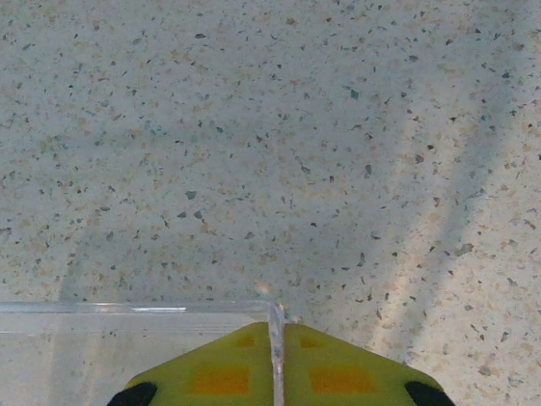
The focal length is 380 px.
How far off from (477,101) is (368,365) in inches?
4.82

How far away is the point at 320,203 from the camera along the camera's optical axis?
14.9 cm

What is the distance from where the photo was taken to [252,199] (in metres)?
0.152

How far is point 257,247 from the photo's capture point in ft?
0.490

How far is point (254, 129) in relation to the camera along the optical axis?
0.156 m

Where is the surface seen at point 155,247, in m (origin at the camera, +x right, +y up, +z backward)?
(-0.047, -0.018, -0.154)

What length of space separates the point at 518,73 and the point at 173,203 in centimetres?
14.7

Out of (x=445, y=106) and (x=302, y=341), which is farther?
(x=445, y=106)

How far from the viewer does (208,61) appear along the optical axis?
0.161 m

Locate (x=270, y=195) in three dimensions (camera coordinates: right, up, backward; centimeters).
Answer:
(0.0, 0.3, -15.1)

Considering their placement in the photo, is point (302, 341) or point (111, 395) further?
point (111, 395)

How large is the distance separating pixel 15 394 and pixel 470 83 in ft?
0.726

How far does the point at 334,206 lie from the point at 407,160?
3.4 centimetres

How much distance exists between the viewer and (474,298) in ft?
0.454

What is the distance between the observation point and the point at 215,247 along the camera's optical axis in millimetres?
151

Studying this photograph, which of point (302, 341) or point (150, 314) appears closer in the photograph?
point (302, 341)

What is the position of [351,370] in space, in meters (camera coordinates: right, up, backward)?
(0.015, -0.031, -0.070)

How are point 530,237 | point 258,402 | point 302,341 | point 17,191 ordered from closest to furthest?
point 258,402 < point 302,341 < point 530,237 < point 17,191

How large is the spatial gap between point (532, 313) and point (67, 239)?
0.184 m

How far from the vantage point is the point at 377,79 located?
15.2cm

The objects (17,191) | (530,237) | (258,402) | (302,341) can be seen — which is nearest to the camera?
(258,402)

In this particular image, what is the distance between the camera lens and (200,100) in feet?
0.524

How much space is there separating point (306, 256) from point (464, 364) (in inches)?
2.73
